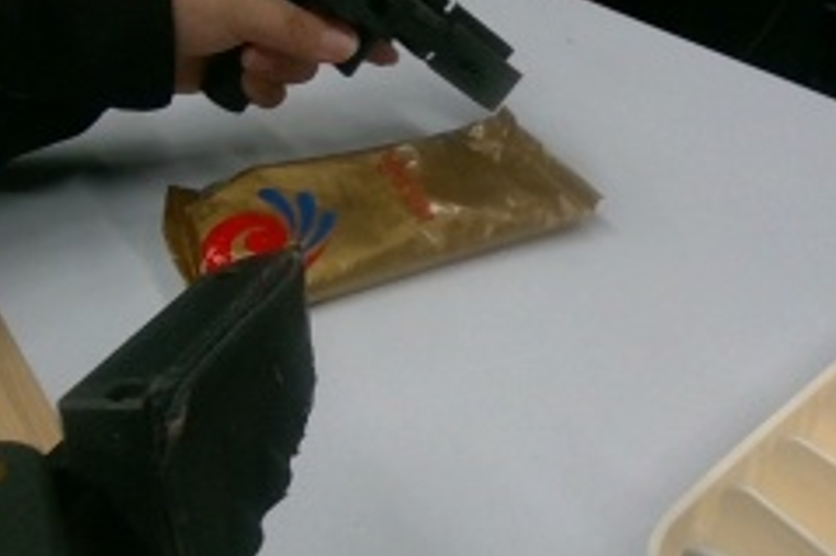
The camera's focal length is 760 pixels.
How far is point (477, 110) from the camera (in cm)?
49.2
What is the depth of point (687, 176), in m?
0.440
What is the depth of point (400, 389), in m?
0.297
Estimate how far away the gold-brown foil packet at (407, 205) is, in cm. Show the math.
Real span ≈ 19.1 cm
Endpoints: (177, 258), (569, 169)
Span in pixels = √((569 − 177)² + (258 − 169)²) = 402 px
Distance = focal length × real span / span in pixels = 760 × 19.1 / 402 = 36.1 cm
